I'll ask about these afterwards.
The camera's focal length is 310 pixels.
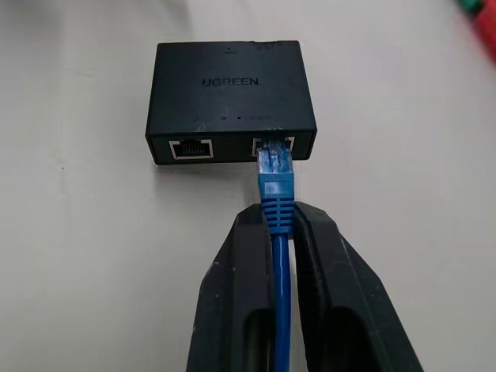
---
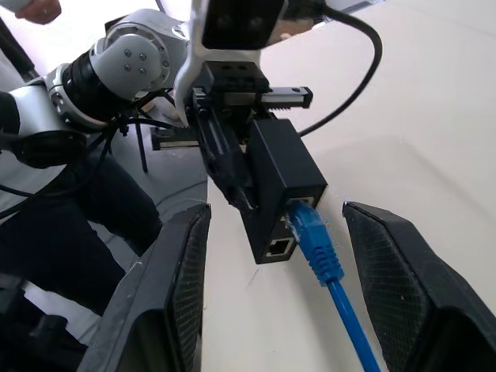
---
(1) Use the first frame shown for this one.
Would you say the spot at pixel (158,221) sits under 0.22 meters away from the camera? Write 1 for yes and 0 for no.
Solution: 1
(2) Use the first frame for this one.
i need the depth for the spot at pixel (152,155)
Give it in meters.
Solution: About 0.113 meters from the camera.
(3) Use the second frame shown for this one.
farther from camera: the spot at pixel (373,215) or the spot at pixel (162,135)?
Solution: The spot at pixel (162,135).
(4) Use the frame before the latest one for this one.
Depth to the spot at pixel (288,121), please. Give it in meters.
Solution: 0.105 meters, roughly.
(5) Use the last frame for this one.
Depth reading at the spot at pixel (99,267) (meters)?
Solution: That's 0.696 meters.
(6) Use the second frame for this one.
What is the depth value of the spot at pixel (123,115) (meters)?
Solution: It's about 0.283 meters away.
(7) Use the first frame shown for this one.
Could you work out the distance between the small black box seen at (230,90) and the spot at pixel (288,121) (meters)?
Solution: Estimated: 0.024 meters.
